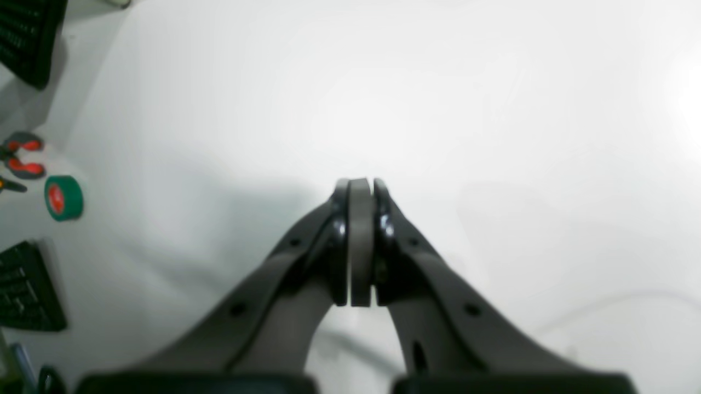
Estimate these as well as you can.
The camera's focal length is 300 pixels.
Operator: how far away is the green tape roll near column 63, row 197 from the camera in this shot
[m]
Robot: 0.289m, roughly.
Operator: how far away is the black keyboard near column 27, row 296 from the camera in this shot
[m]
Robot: 0.322m, roughly.
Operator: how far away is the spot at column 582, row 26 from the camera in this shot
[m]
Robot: 0.156m, roughly.
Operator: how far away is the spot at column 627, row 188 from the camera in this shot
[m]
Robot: 0.157m, roughly.
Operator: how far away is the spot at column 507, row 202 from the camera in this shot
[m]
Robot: 0.182m, roughly.
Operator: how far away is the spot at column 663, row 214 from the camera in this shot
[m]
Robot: 0.152m, roughly.
